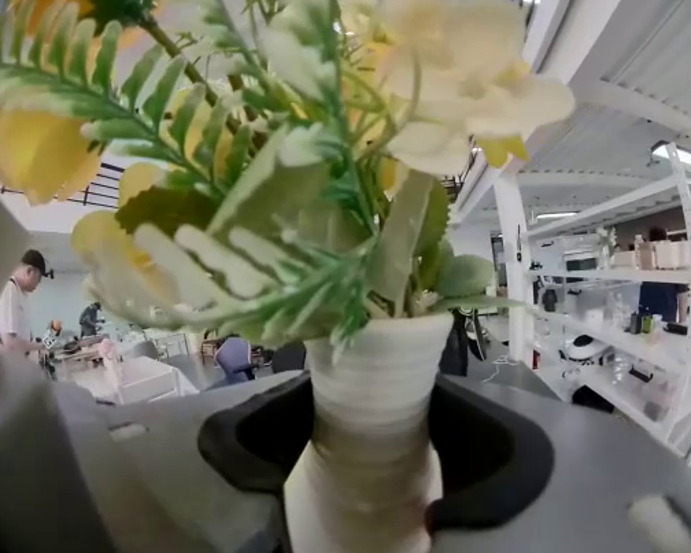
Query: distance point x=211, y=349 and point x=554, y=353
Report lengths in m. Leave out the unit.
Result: 5.07
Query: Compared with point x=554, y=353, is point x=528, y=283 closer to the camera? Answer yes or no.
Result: No
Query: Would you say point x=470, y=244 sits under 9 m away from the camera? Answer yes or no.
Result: Yes
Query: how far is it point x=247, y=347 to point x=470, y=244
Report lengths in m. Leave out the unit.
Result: 5.75
